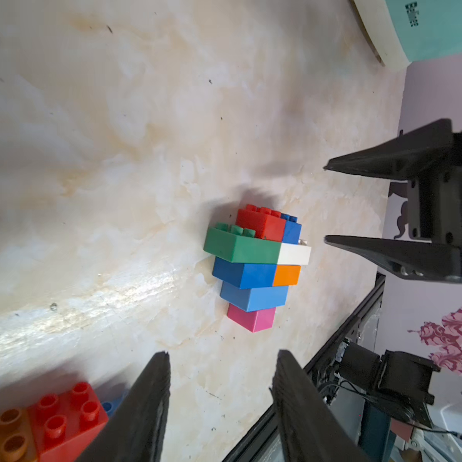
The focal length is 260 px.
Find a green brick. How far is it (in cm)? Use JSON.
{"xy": [238, 249], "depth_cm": 18.9}
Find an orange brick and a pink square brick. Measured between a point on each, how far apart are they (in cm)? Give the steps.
Orange brick: at (287, 272), depth ≈ 24.6 cm
Pink square brick: at (256, 321), depth ≈ 22.8 cm
Difference in the image plane ≈ 4.9 cm
Depth difference = 24.6 - 22.8 = 1.8 cm
Straight-line distance = sqrt(difference in the image plane^2 + depth difference^2) = sqrt(4.9^2 + 1.8^2) = 5.2 cm
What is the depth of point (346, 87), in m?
0.344
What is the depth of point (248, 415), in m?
0.302
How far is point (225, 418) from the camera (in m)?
0.269
